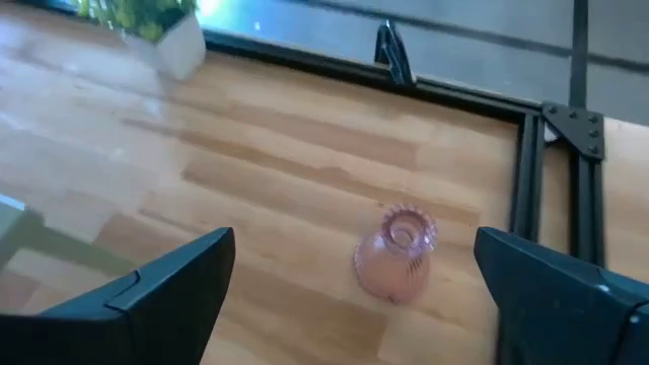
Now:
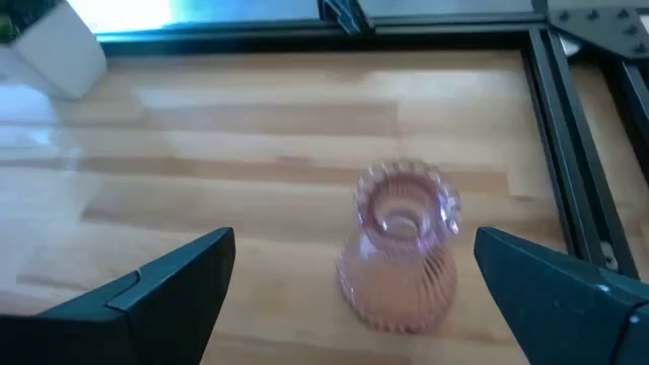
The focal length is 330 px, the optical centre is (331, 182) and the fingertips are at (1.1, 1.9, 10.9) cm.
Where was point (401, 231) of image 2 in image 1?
[401, 241]
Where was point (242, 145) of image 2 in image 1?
[302, 150]
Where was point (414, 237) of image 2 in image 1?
[407, 247]
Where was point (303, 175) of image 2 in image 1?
[342, 183]
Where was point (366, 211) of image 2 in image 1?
[385, 227]
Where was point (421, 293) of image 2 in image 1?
[404, 279]
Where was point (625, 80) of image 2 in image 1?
[577, 169]
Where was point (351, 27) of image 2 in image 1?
[398, 78]
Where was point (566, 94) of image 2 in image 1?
[535, 169]
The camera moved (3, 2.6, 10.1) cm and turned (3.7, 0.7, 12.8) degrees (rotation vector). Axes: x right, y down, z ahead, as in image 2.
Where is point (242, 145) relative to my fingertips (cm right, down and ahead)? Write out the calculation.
In image 1: (302, 150)
Lens distortion: small
Corrected for the turn = (302, 150) rotated by (-3.7, -0.7, -12.8) degrees = (294, 179)
Disparity in x = 294 - 242 = 52 px
Pixels from centre = 294 - 331 = -37 px
Depth = (focal length * move right - pixels from centre * move ahead) / disparity = (330 * 3 - (-37) * 10.1) / 52 = (990 - (-373.7)) / 52 = 1363.7 / 52 = 26.2 cm
Right of the camera = (x - centre x) * depth / focal length = (242 - 331) * 26.2 / 330 = -7.1 cm
Down from the camera = (y - centre y) * depth / focal length = (145 - 182) * 26.2 / 330 = -2.9 cm
Offset = (right, down, depth) - fingertips = (-7.1, -2.9, 26.2) - (1.1, 1.9, 10.9) = (-8.2, -4.8, 15.3) cm
Between the fingers? no
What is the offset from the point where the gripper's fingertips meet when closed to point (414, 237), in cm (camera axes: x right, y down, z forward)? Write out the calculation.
In image 1: (407, 247)
Lens distortion: small, but there's too little parallax to triangulate reliably
Estimated depth: about 12.7 cm
Right of the camera = (x - centre x) * depth / focal length = (414 - 331) * 12.7 / 330 = 3.2 cm
Down from the camera = (y - centre y) * depth / focal length = (237 - 182) * 12.7 / 330 = 2.1 cm
Offset = (right, down, depth) - fingertips = (3.2, 2.1, 12.7) - (1.1, 1.9, 10.9) = (2.1, 0.2, 1.8) cm
Between the fingers? no
